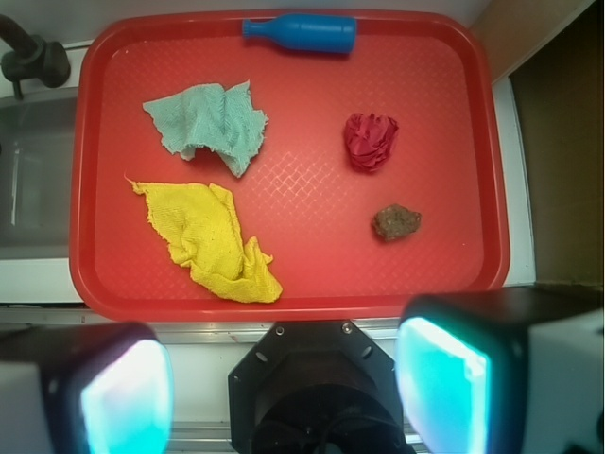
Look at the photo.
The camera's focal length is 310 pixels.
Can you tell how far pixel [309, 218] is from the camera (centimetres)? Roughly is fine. I'd say 29 cm.
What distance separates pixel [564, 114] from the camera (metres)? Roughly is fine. 0.25 m, roughly.
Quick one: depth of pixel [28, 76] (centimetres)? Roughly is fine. 29 cm.
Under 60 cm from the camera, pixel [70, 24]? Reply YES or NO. YES
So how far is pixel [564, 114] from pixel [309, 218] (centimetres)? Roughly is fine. It's about 25 cm.
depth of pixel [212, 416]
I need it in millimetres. It's 280 mm away.
